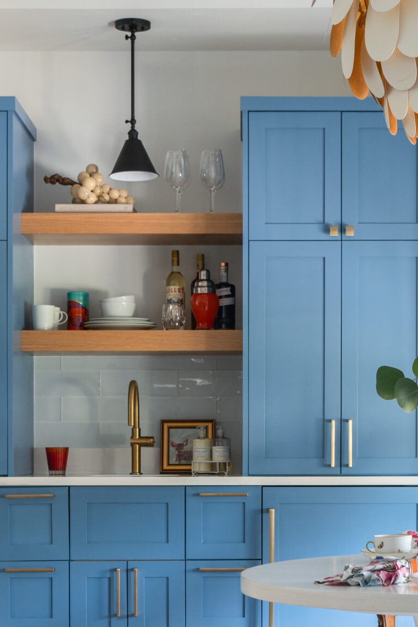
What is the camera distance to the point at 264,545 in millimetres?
3674

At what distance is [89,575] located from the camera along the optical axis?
367 centimetres

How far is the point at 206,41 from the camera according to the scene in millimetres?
4272

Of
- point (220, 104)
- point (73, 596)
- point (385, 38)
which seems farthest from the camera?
point (220, 104)

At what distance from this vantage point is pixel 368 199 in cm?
389

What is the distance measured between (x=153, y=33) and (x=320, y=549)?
218cm

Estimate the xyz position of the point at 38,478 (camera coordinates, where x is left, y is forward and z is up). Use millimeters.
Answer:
(643, 3689, -624)

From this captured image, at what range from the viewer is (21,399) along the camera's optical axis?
4035 millimetres

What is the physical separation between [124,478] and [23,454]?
1.81 ft

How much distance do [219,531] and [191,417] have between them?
68cm

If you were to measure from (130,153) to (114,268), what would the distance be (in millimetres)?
568

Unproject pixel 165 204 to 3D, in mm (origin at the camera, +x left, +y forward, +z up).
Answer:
(185, 4333, 464)

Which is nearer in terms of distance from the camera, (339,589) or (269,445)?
(339,589)

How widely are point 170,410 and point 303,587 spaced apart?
2.29m

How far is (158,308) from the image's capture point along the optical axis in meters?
4.31

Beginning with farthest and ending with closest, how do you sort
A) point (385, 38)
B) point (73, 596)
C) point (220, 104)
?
point (220, 104), point (73, 596), point (385, 38)

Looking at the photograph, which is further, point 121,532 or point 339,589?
point 121,532

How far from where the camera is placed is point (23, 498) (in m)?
3.71

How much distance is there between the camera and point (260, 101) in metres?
3.93

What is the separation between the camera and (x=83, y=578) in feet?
12.0

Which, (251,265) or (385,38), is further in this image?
(251,265)

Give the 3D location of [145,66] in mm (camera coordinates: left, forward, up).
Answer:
(274, 4426, 1056)

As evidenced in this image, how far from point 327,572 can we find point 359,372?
5.36 ft
